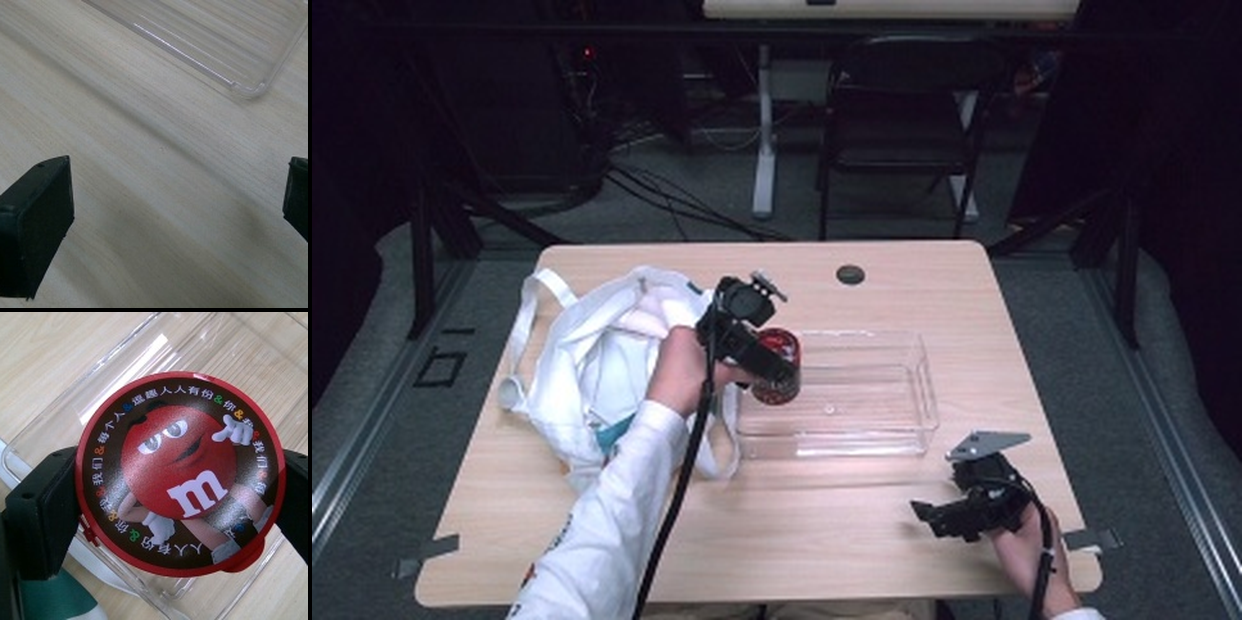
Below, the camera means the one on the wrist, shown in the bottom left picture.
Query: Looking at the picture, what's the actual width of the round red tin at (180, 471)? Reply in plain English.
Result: roughly 6.0 cm
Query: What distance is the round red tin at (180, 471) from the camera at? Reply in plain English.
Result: 7.7 cm or so.
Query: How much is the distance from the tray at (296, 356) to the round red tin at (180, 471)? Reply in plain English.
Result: My estimate is 27.4 cm.
